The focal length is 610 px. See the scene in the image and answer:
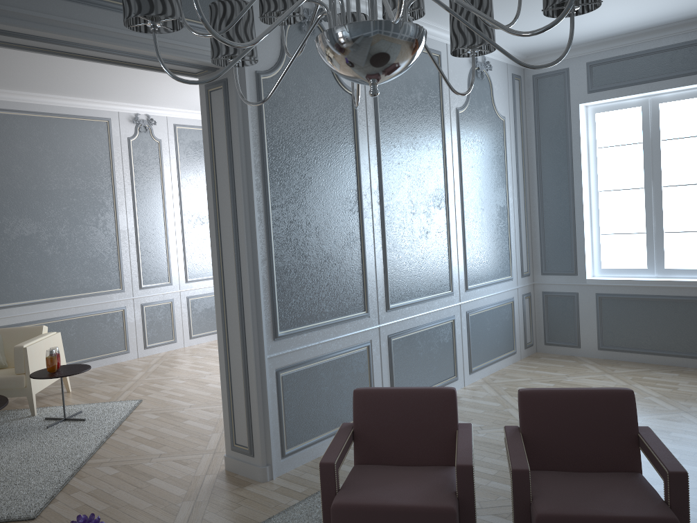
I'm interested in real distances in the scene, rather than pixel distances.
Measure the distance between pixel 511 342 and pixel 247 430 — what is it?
2.92m

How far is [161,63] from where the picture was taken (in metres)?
1.24

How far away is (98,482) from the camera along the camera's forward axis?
3.43 metres

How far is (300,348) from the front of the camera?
3.47m

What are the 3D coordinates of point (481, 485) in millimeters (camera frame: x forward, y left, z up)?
(3091, -664, -1122)

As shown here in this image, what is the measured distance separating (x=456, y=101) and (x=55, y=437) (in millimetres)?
3789

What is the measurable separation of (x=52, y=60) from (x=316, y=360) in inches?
128

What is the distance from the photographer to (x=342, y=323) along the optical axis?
375 centimetres

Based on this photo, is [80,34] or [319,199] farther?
[319,199]

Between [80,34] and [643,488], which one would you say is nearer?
[643,488]

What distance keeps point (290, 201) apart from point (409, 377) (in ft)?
5.30

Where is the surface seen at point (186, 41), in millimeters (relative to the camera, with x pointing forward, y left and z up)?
(2910, 774, 1046)

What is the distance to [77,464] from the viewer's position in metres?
3.68

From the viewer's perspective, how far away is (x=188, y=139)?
7193 millimetres

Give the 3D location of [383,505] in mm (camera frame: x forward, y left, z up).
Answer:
(2178, -123, -858)

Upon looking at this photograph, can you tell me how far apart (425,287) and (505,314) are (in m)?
1.27

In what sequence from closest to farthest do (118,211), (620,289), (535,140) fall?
(620,289), (535,140), (118,211)

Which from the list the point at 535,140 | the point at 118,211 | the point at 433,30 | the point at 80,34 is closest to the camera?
the point at 80,34

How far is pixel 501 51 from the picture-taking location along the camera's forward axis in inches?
50.9

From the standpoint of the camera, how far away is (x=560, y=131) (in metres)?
5.50

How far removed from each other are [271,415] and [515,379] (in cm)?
242

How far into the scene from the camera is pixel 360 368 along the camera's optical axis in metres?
3.88

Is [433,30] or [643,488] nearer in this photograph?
[643,488]
